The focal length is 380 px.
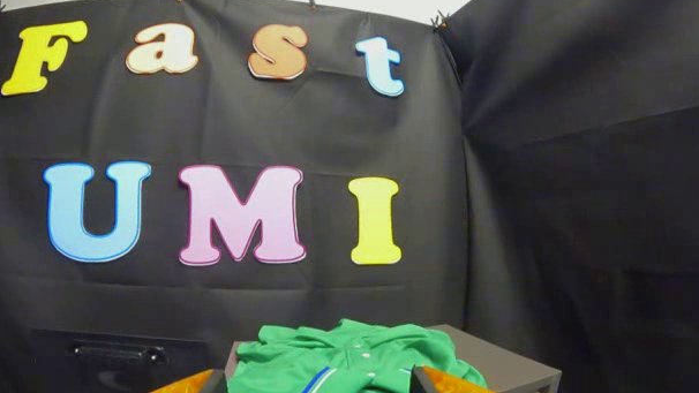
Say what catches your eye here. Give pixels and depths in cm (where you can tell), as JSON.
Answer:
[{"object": "green polo shirt", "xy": [346, 384]}, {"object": "dark machine", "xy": [109, 361], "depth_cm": 48.2}]

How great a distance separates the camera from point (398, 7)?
4.475 ft

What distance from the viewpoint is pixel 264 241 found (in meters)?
1.025

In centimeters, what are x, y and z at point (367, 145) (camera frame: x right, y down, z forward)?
(5.9, -18.9, 121.6)

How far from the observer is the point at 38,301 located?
726 mm

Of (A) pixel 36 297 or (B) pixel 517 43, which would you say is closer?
(A) pixel 36 297

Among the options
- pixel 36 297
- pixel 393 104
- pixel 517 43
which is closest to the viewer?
pixel 36 297

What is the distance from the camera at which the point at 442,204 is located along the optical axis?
123.4 centimetres

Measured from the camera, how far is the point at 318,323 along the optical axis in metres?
1.023

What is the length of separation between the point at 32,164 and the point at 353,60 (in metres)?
1.122

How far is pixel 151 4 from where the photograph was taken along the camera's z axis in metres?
1.053

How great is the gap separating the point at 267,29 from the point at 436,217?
3.071ft

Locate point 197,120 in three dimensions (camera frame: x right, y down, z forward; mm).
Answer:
(-443, -263, 1033)

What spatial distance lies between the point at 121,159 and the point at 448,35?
4.279 feet

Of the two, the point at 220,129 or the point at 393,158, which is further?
the point at 393,158

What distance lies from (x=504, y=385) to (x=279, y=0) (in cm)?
145.8

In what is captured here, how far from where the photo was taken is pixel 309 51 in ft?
3.988

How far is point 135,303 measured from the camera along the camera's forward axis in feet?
2.769
